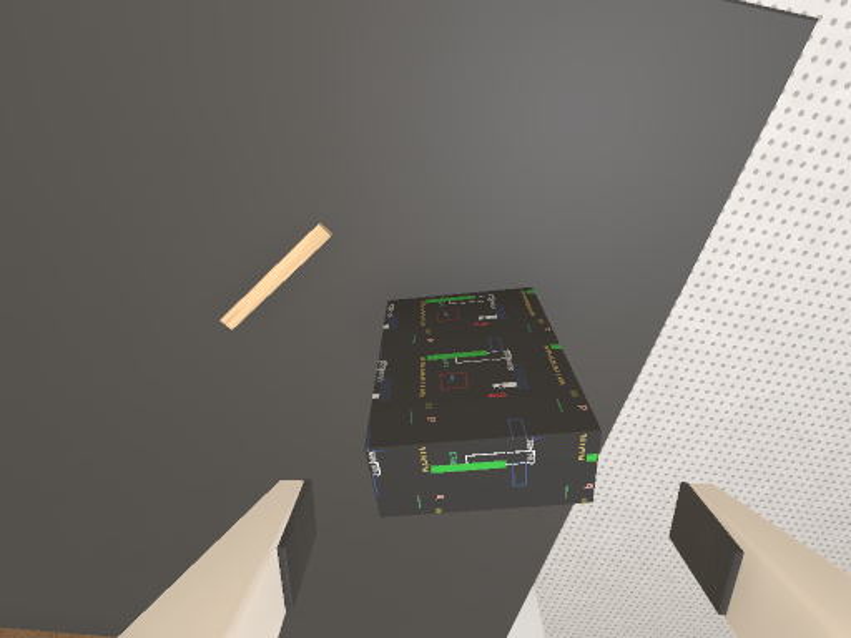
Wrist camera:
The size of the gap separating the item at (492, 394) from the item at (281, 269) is 6 cm.
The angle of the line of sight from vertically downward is 30°.
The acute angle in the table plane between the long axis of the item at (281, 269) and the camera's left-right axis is 42°.
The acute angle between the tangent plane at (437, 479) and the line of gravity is 90°.
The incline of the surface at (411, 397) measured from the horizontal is 90°.
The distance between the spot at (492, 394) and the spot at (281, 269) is 17 cm.
